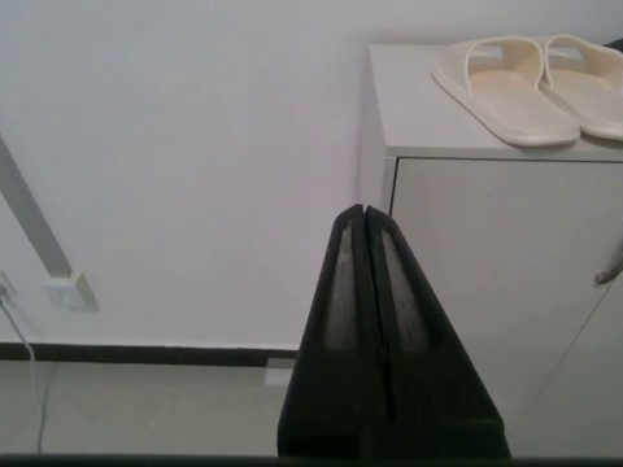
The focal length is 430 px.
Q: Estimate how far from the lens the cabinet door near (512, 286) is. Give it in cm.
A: Around 37.3 cm.
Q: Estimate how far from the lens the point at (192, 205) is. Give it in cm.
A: Around 62.4 cm.
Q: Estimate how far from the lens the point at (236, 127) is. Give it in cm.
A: Around 54.6 cm.
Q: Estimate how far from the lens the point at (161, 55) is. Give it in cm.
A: Around 49.3 cm.
